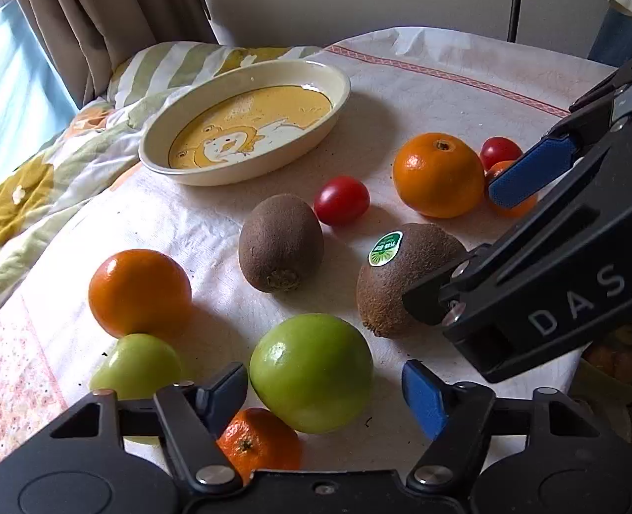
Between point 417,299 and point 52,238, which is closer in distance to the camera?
point 417,299

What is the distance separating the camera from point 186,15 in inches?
46.33

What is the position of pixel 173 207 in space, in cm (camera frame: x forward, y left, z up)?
(29.1, 11.9, 4.2)

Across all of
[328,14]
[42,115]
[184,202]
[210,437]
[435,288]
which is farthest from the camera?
[42,115]

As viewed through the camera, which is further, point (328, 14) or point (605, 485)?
point (328, 14)

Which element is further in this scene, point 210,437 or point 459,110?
point 459,110

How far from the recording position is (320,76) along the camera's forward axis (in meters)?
0.343

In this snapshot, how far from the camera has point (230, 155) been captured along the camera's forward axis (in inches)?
12.26

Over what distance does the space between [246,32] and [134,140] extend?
750 mm

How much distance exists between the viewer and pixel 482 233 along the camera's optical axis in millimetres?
216

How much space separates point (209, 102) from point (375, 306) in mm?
322

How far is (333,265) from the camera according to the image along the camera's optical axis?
22.2 centimetres

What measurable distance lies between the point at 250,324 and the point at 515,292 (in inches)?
6.58

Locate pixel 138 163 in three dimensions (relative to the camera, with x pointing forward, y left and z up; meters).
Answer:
(0.697, 0.372, 0.200)

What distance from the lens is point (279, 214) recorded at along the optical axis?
0.676ft

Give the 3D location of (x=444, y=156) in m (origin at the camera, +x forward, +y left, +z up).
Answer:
(0.203, -0.074, 0.060)

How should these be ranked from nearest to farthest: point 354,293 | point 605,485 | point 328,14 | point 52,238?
point 605,485, point 354,293, point 52,238, point 328,14

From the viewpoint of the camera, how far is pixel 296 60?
358 millimetres

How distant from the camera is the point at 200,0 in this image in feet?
3.770

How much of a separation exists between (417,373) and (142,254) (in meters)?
0.156

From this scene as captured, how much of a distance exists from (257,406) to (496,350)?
135 millimetres

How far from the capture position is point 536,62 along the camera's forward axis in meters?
0.284

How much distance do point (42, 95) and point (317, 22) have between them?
1.075m
